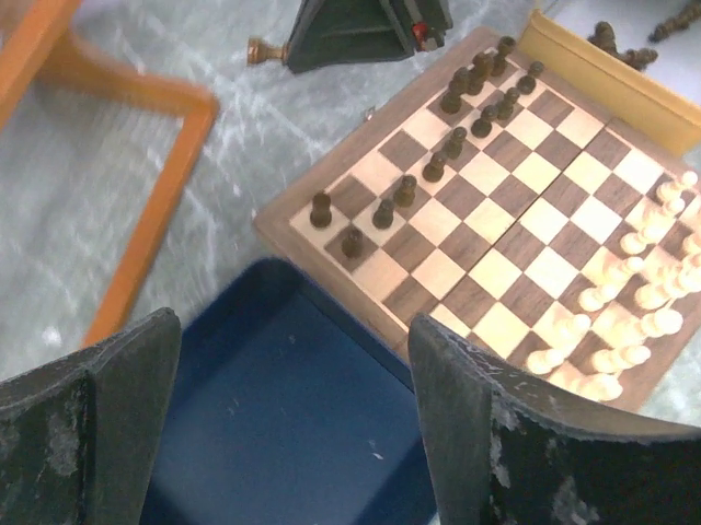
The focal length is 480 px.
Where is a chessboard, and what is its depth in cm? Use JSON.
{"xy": [479, 245], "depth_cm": 35.5}
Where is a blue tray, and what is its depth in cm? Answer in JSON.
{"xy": [291, 445], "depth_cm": 32.6}
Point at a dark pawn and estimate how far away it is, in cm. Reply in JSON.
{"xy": [321, 213], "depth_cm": 34.8}
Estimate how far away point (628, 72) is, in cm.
37.7
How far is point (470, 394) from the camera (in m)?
0.092
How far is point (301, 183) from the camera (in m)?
0.373
